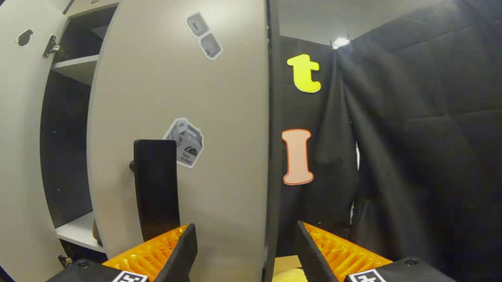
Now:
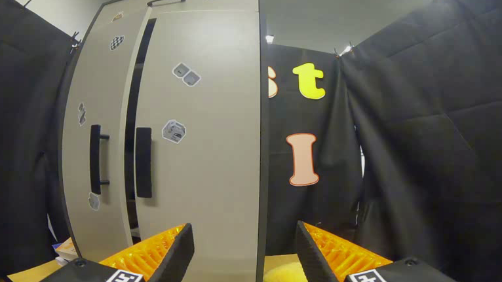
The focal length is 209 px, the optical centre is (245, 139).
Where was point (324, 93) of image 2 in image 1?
[320, 86]
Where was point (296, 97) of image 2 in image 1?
[291, 90]
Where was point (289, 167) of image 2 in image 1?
[282, 166]
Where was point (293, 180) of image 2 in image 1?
[287, 178]
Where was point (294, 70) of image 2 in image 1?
[289, 61]
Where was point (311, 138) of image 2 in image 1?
[306, 134]
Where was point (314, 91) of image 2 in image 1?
[310, 85]
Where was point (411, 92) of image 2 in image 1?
[415, 91]
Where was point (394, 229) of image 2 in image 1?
[392, 230]
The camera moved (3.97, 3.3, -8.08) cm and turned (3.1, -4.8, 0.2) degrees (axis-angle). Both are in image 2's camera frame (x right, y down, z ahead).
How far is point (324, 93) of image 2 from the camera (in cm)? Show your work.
Match in image 1: (320, 86)
Lens distortion: too large to triangulate
Estimated depth ≈ 116.7 cm
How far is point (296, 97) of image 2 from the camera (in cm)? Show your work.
Match in image 1: (291, 90)
Lens distortion: too large to triangulate
Estimated depth ≈ 114.9 cm
